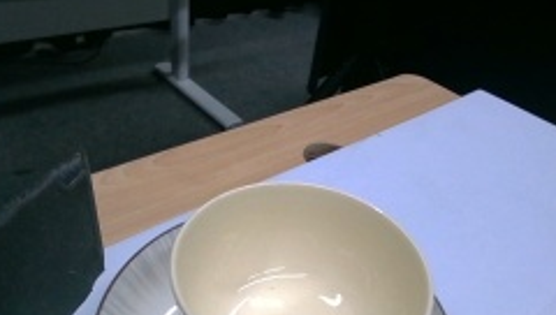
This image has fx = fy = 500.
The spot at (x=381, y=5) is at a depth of 1.279 m.
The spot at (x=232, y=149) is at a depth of 0.468 m.
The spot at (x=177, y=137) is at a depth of 1.636 m.
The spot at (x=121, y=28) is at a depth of 2.224 m.
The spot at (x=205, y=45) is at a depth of 2.228 m.
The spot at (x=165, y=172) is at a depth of 0.429 m.
